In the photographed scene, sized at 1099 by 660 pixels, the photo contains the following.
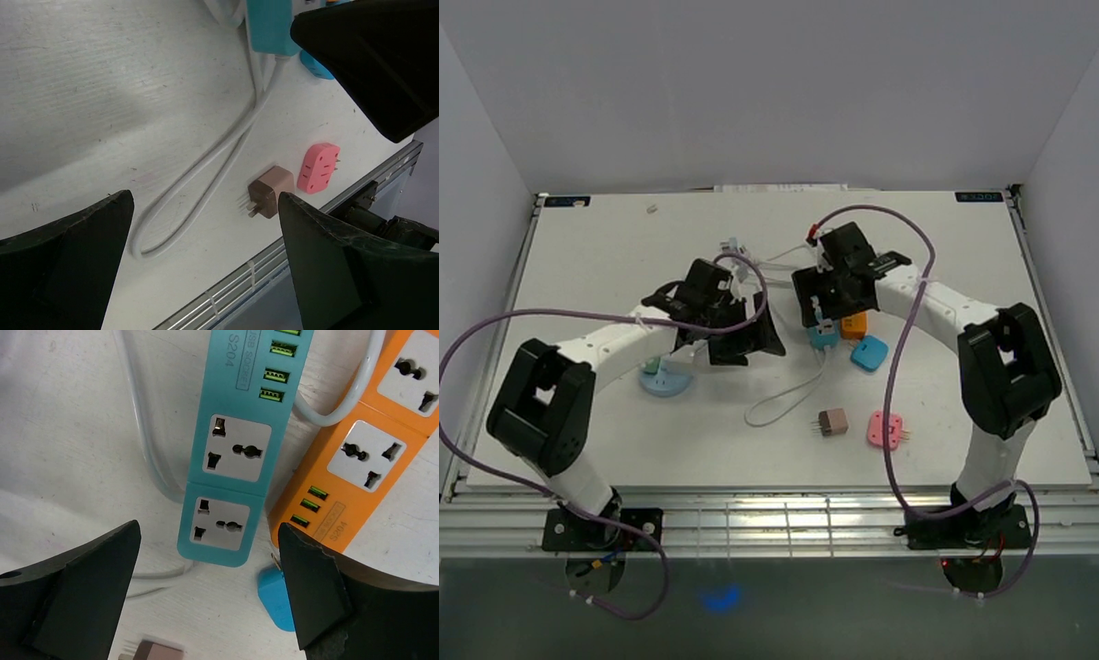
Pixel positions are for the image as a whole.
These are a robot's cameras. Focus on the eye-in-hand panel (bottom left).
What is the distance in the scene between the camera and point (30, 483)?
227 mm

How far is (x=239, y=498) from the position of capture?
16.3 centimetres

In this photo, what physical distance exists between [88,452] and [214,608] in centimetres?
17.3

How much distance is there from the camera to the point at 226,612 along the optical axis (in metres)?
0.245

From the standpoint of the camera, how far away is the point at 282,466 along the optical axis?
0.645 ft

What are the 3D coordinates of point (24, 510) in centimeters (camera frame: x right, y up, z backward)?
(-17.3, -1.0, -23.6)

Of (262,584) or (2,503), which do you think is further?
(2,503)

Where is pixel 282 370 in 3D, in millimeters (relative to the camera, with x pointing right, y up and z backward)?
(31, 65, -134)

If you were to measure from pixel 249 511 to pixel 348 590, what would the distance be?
97 millimetres

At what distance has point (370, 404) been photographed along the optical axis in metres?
0.149

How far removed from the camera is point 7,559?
0.843 ft

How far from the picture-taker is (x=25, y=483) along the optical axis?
0.745 ft

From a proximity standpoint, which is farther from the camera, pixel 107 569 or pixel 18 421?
pixel 18 421

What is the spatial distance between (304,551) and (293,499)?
0.070m

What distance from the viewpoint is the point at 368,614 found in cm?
6.3

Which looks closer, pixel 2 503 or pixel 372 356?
pixel 372 356

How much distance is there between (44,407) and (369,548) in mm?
274
